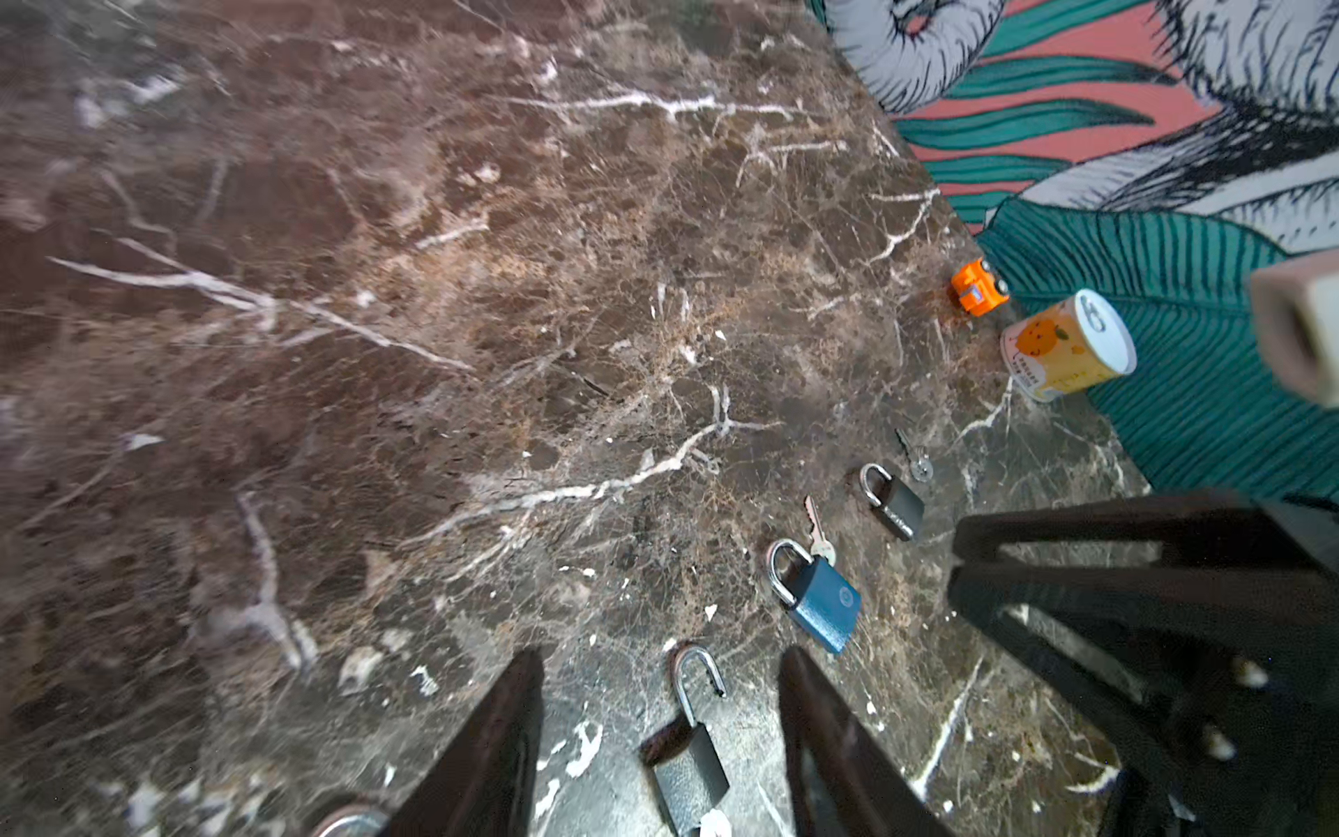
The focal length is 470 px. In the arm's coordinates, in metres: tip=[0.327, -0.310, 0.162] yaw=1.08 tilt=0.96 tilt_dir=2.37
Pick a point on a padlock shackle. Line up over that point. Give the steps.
Padlock shackle: at (690, 649)
Spot straight below the gripper: (533, 656)
Error right in the picture ≈ 0.078 m
Error up in the picture ≈ 0.002 m
Picture right, in the arm's axes = (cos(yaw), sin(yaw)) = (cos(1.08), sin(1.08)) = (0.471, 0.882)
Picture up, in the arm's axes = (-sin(yaw), cos(yaw)) = (-0.882, 0.471)
Move = error right × picture right + error up × picture up = 0.078 × (0.471, 0.882) + 0.002 × (-0.882, 0.471) = (0.035, 0.070) m
Target = tip + move = (0.327, -0.310) + (0.035, 0.070) = (0.362, -0.240) m
Distance to move = √(0.035² + 0.070²) = 0.078 m
Lined up before moving (within 0.02 m)? 0.078 ≥ 0.02, so no
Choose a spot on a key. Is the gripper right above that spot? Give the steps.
Key: at (820, 547)
Spot straight below the gripper: (533, 656)
Error right in the picture ≈ 0.169 m
Error up in the picture ≈ 0.054 m
Picture right, in the arm's axes = (cos(yaw), sin(yaw)) = (cos(1.08), sin(1.08)) = (0.471, 0.882)
Picture up, in the arm's axes = (-sin(yaw), cos(yaw)) = (-0.882, 0.471)
Move = error right × picture right + error up × picture up = 0.169 × (0.471, 0.882) + 0.054 × (-0.882, 0.471) = (0.032, 0.174) m
Target = tip + move = (0.327, -0.310) + (0.032, 0.174) = (0.359, -0.136) m
Distance to move = √(0.032² + 0.174²) = 0.177 m
Lined up (within 0.02 m)? 0.177 ≥ 0.02, so no
